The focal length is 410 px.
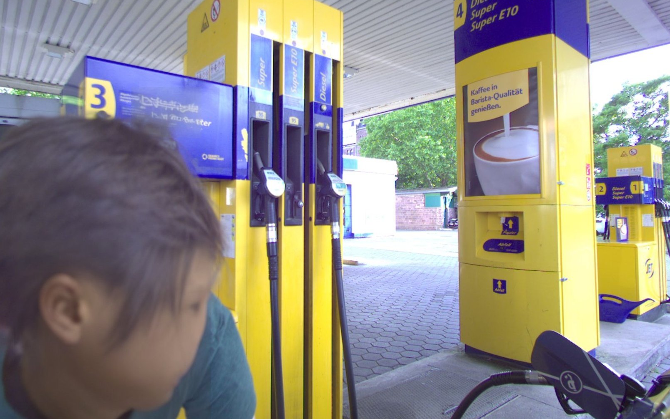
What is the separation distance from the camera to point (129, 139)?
1171 mm

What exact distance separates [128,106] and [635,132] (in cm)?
2777

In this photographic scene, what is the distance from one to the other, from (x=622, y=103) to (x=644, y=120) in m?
3.04

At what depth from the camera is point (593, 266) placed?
567 centimetres

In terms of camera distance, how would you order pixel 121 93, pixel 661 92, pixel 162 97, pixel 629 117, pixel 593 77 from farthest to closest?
pixel 629 117, pixel 661 92, pixel 593 77, pixel 162 97, pixel 121 93

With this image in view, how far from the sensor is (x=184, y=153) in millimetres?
1251

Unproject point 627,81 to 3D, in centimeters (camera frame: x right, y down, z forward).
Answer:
(1624, -692, 2396)

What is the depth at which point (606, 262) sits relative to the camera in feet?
18.1

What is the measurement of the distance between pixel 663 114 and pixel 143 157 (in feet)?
107

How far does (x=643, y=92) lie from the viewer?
916 inches

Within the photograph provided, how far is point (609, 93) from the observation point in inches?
948

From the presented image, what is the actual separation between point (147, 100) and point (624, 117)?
2881 cm

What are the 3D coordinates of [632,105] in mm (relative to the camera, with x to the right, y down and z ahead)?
(16553, -5661, 24085)

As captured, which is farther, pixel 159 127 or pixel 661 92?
pixel 661 92

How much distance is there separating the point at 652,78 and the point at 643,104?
2732 mm

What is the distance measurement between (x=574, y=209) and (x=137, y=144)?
3.47 m

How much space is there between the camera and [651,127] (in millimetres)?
22705

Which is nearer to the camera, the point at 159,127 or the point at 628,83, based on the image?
the point at 159,127

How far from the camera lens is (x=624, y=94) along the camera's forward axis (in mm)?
23363

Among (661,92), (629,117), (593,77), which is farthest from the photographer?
(629,117)

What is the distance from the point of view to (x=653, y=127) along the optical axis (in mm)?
22632

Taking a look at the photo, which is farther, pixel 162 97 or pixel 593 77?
pixel 593 77

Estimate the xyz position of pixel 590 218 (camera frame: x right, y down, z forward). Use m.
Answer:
(2.20, 0.07, 3.75)
